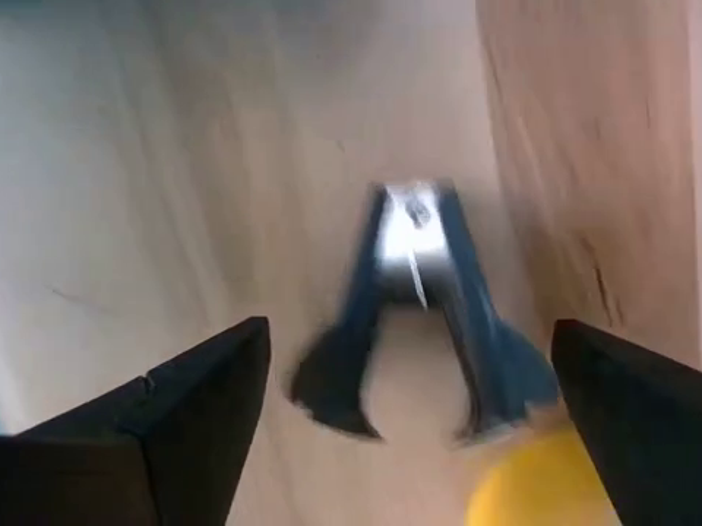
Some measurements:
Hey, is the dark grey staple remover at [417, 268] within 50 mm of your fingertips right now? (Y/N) Y
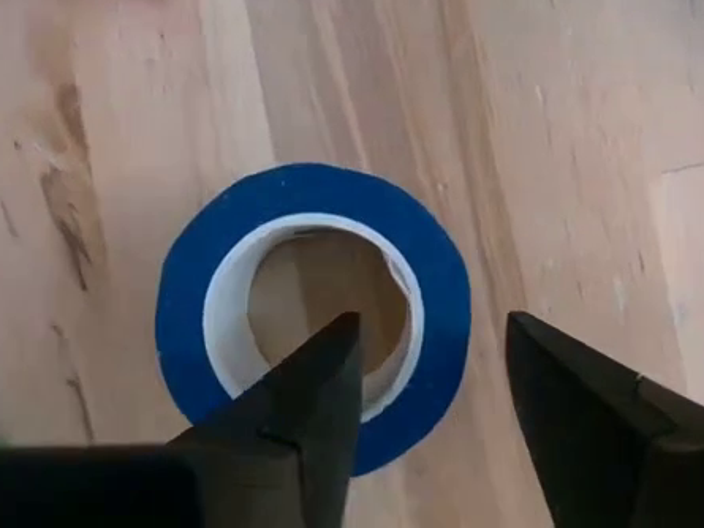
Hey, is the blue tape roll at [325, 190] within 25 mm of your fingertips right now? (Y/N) N
